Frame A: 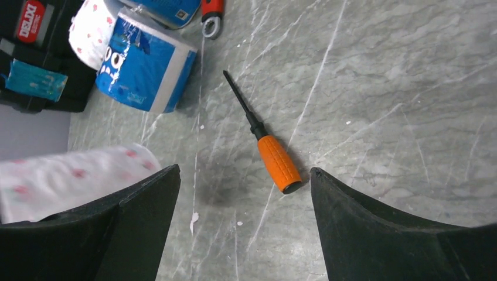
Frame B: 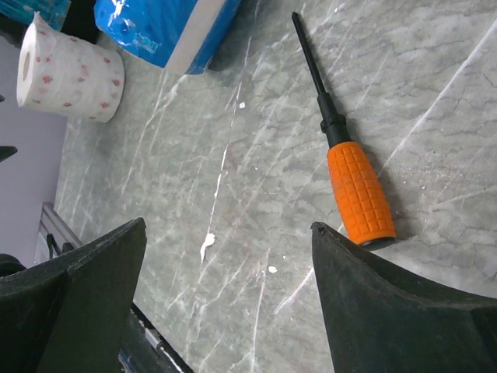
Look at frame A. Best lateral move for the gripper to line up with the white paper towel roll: left.
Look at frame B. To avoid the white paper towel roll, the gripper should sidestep right.
